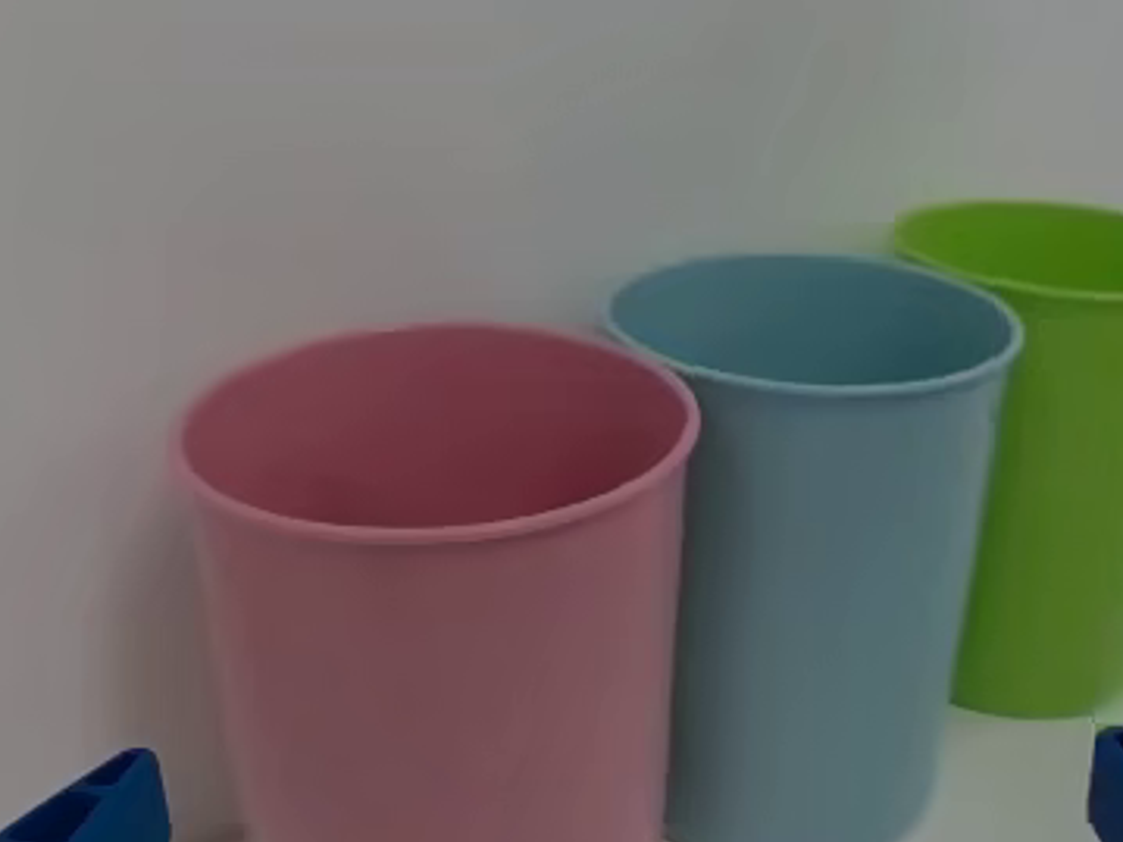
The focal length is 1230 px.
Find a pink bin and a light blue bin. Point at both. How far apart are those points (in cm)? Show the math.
Pink bin: at (442, 702), depth: about 34.8 cm
Light blue bin: at (814, 564), depth: about 44.7 cm
Offset across the image: about 12.3 cm
Depth offset = 44.7 - 34.8 = 9.9 cm
Total distance = sqrt(offset across the image^2 + depth offset^2) = sqrt(12.3^2 + 9.9^2) = 15.8 cm
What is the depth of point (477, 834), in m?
0.374
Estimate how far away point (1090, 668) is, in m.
0.596
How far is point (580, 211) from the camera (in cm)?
52.2
